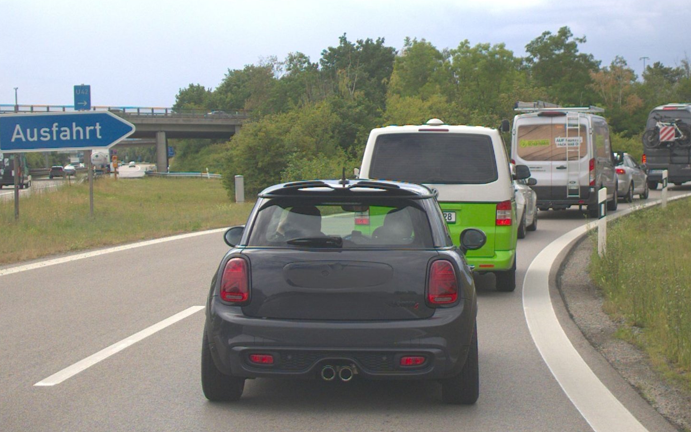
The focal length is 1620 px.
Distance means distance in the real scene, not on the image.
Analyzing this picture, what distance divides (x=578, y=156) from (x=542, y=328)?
2254 cm

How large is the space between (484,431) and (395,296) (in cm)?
93

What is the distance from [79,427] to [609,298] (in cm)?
1040

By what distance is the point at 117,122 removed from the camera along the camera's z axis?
134ft

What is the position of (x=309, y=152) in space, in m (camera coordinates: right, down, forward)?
(-1.54, -2.66, 68.84)

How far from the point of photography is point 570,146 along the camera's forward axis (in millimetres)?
37138

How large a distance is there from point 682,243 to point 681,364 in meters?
15.1

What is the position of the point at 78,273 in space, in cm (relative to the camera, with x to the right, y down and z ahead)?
(-351, 75, 2137)

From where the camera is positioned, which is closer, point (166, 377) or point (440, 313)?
point (440, 313)

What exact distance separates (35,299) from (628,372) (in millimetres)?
7773

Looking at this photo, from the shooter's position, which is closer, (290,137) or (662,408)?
(662,408)

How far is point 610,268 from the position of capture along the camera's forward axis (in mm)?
22292

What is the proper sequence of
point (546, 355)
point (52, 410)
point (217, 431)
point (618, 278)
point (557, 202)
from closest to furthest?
point (217, 431) → point (52, 410) → point (546, 355) → point (618, 278) → point (557, 202)

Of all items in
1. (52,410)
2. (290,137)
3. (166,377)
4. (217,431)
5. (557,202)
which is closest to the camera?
(217,431)

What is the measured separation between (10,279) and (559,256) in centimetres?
875

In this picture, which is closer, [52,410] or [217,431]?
[217,431]

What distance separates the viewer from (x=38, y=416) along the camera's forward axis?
9.90m

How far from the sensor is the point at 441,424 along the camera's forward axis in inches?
376

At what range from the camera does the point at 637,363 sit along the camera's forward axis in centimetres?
1310

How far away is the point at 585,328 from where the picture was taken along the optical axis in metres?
15.0

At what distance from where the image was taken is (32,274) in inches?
826

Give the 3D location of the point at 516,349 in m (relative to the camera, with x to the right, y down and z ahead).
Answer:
(1.42, 1.10, 13.44)

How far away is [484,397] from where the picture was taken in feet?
32.5
